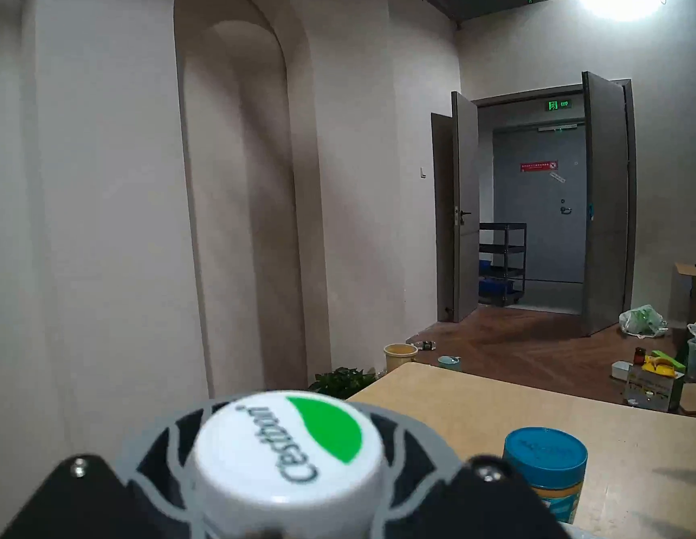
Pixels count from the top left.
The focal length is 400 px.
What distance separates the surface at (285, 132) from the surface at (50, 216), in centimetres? roughly 133.4 centimetres
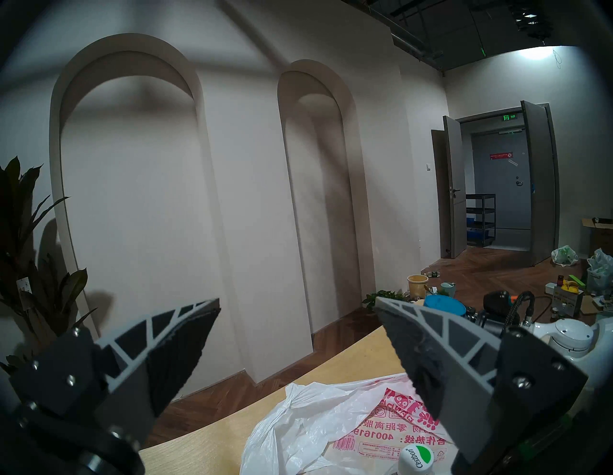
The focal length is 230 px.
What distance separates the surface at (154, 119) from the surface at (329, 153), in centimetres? roughly 136.1 centimetres
